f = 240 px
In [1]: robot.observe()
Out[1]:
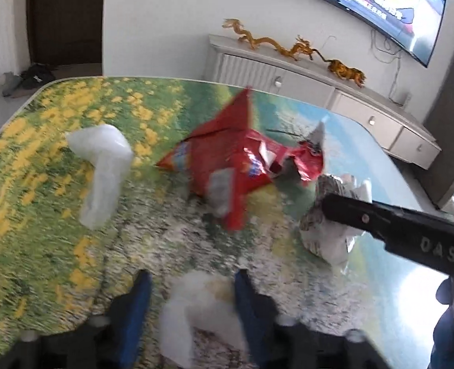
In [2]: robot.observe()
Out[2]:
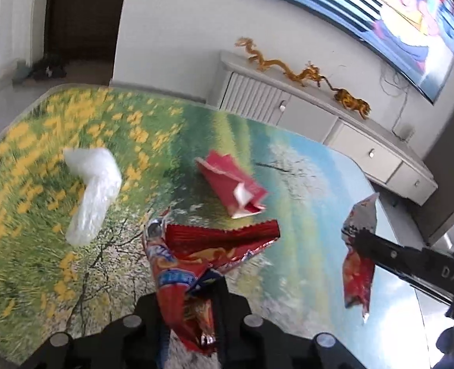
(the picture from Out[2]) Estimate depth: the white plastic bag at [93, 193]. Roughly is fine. 6 in
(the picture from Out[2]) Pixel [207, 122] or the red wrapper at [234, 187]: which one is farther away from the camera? pixel [207, 122]
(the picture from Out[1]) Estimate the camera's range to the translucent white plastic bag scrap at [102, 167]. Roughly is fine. 6 in
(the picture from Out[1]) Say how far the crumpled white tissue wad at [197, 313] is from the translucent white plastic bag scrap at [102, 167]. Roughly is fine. 4 in
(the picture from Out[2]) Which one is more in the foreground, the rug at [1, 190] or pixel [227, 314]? pixel [227, 314]
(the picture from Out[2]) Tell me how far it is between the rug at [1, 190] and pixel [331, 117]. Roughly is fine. 49 in
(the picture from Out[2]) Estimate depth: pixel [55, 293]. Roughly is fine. 4 in
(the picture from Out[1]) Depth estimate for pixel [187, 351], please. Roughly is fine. 4 in
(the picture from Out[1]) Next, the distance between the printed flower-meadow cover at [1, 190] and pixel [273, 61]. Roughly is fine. 42 in
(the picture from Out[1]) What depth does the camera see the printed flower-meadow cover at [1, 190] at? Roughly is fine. 5 in
